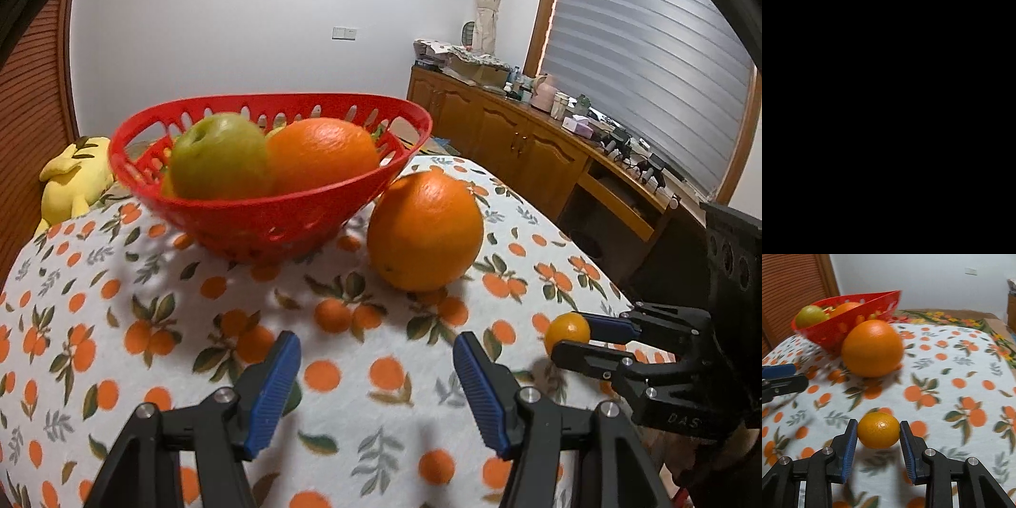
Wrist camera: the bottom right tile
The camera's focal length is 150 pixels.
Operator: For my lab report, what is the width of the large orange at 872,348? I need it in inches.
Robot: 3.4 inches
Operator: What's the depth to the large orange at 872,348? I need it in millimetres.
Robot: 171 millimetres
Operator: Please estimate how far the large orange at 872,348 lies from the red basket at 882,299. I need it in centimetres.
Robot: 8.6 centimetres
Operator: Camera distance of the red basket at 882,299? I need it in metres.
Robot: 0.190 metres
